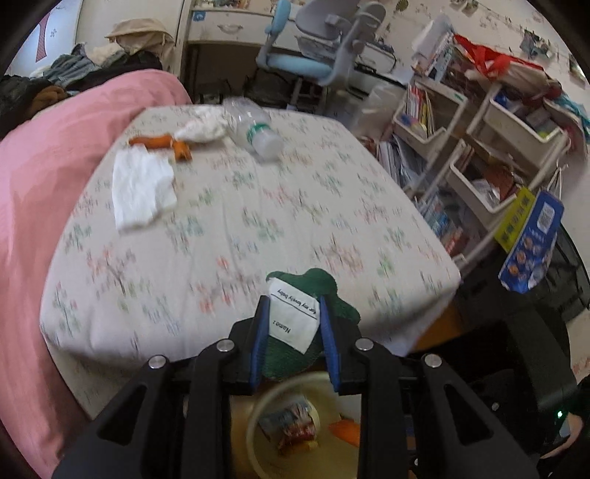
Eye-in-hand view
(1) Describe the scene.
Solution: A cluttered room is seen past a gripper, with a large surface covered in white floral fabric in the middle and pink bedding on the left. A blue-grey office chair stands at a desk in the back, and a white rack full of assorted items is on the right. A round bin with some items inside sits below the gripper.
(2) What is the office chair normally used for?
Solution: Sitting at a desk.
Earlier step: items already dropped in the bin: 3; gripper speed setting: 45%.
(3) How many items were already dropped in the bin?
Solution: 3 items were already dropped in the bin.
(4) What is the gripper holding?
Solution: It is holding a dark green piece of fabric with a white label.
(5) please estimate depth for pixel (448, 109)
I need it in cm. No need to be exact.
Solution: approximately 70 cm
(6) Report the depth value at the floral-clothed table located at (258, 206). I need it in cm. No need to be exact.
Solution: approximately 25 cm
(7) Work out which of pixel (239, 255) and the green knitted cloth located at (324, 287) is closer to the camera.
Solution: the green knitted cloth located at (324, 287)
